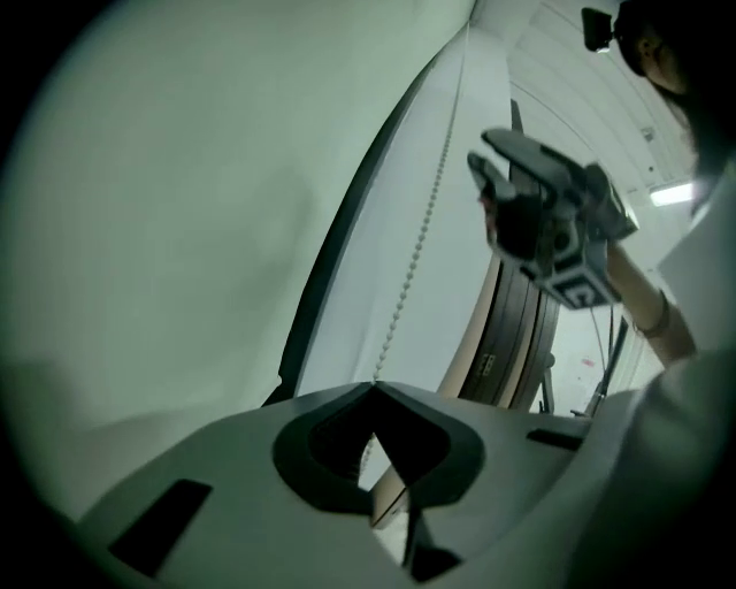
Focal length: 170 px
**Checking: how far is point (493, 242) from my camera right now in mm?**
~142 mm

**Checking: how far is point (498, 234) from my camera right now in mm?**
~136 mm

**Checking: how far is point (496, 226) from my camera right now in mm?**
~137 mm

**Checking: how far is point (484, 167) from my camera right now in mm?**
~131 mm

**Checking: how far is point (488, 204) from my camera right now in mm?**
~143 mm

